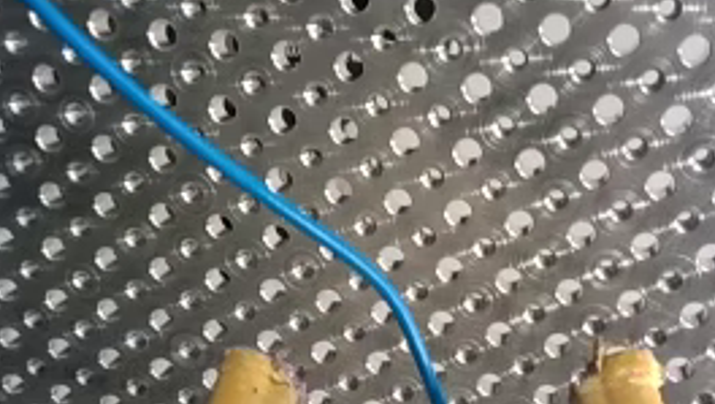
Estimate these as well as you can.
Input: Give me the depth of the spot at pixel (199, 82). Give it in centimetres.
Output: About 26.9 cm
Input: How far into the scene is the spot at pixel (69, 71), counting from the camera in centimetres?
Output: About 27.8 cm
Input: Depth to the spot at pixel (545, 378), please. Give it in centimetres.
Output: About 26.9 cm
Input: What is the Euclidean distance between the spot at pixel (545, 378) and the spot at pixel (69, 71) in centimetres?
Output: About 18.6 cm
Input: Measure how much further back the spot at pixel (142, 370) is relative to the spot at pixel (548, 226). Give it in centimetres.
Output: About 5.3 cm
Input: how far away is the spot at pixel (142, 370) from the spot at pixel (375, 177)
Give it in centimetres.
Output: About 11.9 cm
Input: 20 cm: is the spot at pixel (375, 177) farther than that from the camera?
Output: Yes
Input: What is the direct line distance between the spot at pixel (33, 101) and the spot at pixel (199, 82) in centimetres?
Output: About 5.9 cm
